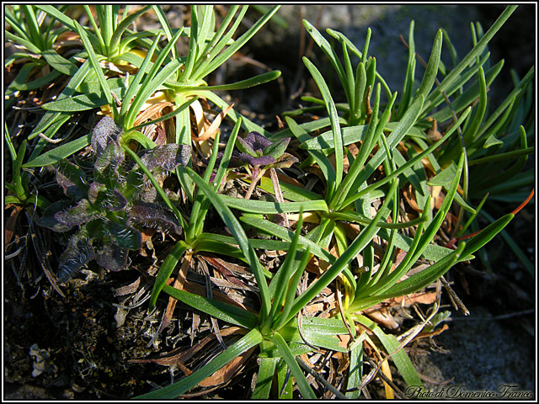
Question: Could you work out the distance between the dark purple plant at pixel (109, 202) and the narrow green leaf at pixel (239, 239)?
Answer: 54mm.

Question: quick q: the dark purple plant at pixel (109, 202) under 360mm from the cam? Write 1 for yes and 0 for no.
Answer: 1

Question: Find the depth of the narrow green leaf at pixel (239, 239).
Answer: 197mm.

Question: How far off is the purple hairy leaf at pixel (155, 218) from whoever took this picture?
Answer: 205mm.

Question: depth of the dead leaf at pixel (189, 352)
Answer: 210mm.

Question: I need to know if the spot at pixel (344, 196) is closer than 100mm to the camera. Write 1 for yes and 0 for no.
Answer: 0

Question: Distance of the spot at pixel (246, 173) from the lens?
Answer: 228mm.

